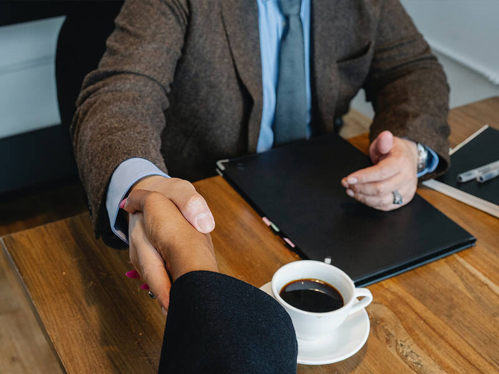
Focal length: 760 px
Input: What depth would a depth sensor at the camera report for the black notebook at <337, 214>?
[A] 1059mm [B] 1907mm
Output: [A] 1059mm
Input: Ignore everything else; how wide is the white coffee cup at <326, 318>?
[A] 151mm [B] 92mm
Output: [B] 92mm
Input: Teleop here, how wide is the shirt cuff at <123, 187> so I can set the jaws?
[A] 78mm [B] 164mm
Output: [A] 78mm
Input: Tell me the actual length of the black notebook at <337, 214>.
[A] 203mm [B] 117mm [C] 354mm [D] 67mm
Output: [C] 354mm
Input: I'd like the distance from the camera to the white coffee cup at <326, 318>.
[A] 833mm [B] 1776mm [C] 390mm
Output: [A] 833mm
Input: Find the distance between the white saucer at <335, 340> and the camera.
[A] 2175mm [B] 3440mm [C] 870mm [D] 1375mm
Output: [C] 870mm
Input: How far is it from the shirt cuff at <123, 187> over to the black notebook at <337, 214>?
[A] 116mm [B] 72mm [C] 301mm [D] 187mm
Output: [C] 301mm
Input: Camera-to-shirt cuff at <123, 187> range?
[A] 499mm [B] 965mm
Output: [B] 965mm
